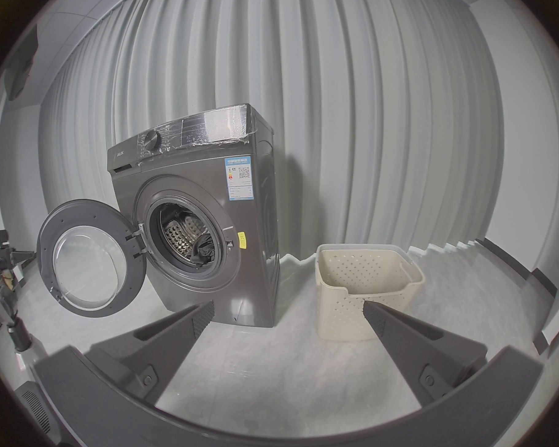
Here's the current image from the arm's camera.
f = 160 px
The distance from the camera to the surface at x=253, y=341 comes out to 0.598 m.
The distance from the camera to the basket located at x=344, y=312 comes out to 0.482 m.
The distance from the camera to the surface at x=248, y=331 comes out to 0.645 m.
The distance from the camera to the surface at x=422, y=274 comes out to 0.414 m.
The distance from the camera to the surface at x=389, y=236 comes out to 1.013 m.
